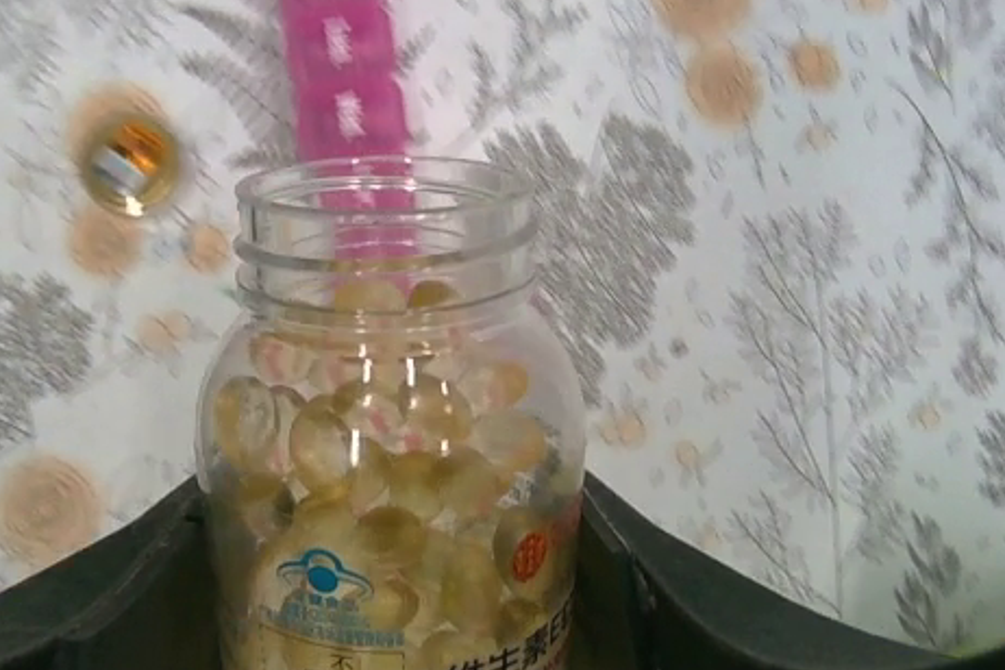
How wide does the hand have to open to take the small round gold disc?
Close to 3.7 centimetres.

